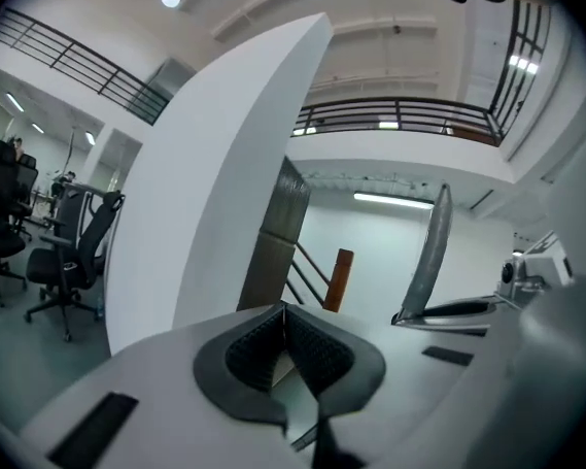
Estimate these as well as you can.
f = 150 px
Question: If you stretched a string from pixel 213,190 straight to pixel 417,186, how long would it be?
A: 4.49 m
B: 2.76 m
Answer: B: 2.76 m

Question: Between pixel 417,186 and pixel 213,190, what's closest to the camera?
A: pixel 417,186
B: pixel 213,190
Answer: B: pixel 213,190

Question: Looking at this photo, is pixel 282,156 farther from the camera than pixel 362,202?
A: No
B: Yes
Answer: A: No

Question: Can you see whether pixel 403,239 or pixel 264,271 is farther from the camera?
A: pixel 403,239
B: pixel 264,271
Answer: A: pixel 403,239

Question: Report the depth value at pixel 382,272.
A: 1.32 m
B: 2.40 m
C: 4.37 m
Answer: B: 2.40 m

